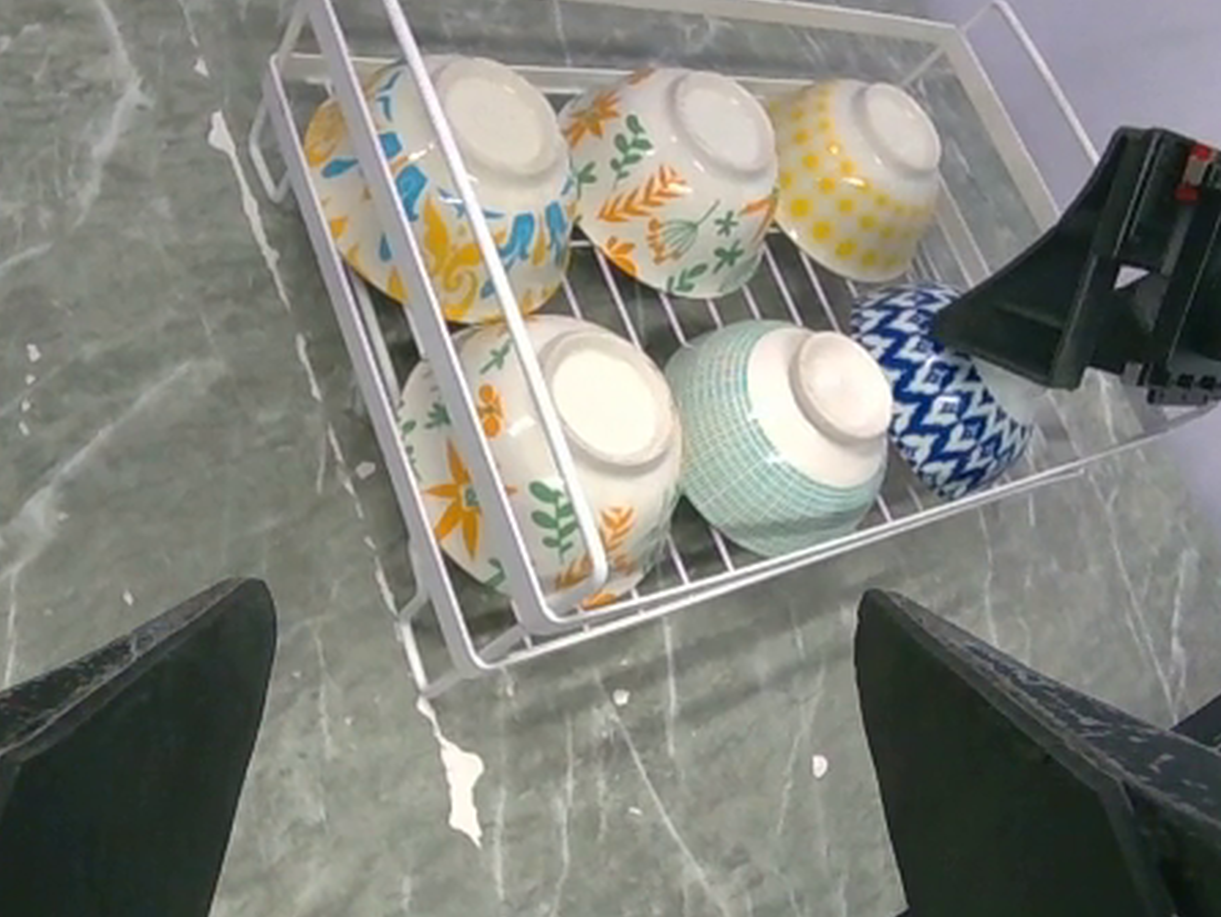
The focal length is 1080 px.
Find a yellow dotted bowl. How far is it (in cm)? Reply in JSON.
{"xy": [860, 149], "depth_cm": 53.5}
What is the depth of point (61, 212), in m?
0.413
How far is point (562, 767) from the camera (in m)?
0.424
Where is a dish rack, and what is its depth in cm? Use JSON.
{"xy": [787, 291], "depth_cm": 59.1}
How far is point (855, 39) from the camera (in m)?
0.766
